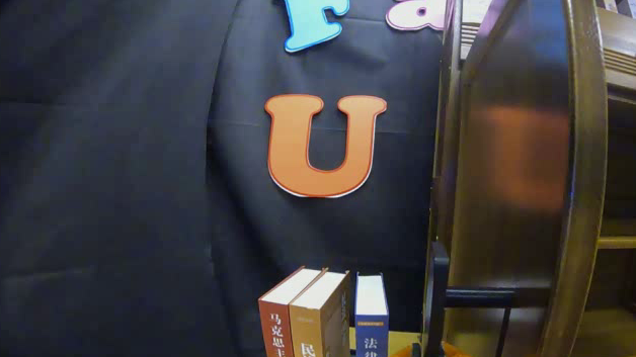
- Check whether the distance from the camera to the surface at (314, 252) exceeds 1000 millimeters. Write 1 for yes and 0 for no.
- 0
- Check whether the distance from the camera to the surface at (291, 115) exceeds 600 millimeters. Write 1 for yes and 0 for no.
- 1
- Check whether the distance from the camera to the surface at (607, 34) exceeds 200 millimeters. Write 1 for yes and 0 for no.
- 1
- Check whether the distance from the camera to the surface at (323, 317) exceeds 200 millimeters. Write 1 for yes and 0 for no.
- 1
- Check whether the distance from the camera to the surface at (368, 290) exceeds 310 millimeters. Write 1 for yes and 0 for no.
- 1
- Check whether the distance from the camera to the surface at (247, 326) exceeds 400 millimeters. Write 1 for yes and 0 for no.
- 1
